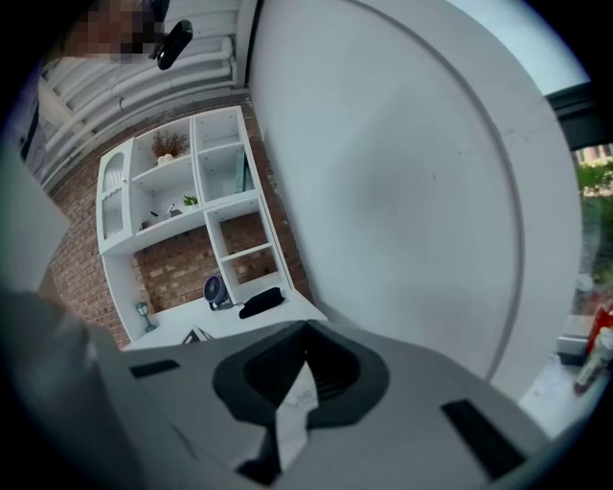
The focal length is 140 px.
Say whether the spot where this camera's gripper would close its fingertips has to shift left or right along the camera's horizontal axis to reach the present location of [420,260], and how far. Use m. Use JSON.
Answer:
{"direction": "right", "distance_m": 0.243}

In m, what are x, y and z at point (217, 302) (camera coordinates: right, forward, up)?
(-0.465, 0.650, -0.299)

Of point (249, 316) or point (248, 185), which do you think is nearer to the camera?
point (249, 316)

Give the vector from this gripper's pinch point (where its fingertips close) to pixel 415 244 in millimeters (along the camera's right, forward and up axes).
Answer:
(230, 154, 54)

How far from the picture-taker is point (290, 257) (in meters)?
1.007

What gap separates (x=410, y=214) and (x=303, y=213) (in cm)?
54.5

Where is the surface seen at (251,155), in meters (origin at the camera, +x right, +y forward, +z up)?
(-0.298, 0.665, 0.475)

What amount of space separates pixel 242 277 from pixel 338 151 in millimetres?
885

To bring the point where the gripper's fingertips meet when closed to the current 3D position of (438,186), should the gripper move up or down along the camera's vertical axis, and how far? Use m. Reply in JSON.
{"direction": "up", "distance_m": 0.153}

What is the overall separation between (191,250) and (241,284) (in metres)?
0.415

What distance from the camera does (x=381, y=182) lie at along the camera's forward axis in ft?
0.948

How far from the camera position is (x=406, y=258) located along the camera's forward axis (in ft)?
0.948

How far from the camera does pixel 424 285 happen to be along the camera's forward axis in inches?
10.17

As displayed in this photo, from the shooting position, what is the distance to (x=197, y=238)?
31.90 inches

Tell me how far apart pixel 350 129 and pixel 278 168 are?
68.3cm

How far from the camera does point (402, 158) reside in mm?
224

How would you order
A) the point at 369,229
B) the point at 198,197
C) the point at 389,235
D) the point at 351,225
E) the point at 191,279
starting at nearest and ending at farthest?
the point at 389,235 → the point at 369,229 → the point at 351,225 → the point at 198,197 → the point at 191,279

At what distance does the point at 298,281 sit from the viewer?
3.337ft

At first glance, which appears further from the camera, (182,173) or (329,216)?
(182,173)

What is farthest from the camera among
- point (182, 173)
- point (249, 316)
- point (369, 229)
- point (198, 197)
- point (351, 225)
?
point (182, 173)

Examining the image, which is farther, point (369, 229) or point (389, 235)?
point (369, 229)

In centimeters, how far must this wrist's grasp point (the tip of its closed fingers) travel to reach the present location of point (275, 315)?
43.2

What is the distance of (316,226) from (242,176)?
1.452ft

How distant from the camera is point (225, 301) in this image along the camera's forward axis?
67.8 cm

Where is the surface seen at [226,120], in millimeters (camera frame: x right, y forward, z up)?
(-526, 687, 811)

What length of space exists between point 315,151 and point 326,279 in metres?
0.581

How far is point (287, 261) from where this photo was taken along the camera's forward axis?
1.001 meters
